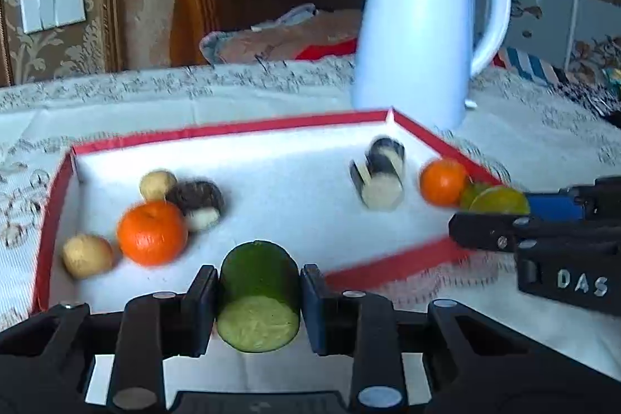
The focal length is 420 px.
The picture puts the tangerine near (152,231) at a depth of 24.0 centimeters.
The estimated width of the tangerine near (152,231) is 4.3 centimeters.
